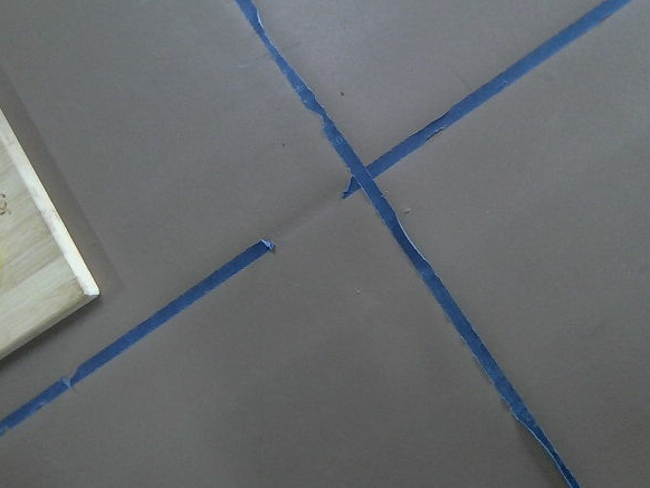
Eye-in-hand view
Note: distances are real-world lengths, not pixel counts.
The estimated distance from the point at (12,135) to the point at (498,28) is 36.6 centimetres.
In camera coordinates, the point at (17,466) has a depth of 39.5 centimetres.
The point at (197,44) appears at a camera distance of 38.1 centimetres.
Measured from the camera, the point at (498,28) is 35.1 centimetres away.
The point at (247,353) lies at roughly 37.1 centimetres from the camera.
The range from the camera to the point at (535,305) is 34.4 centimetres.
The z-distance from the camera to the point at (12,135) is 39.3 centimetres.
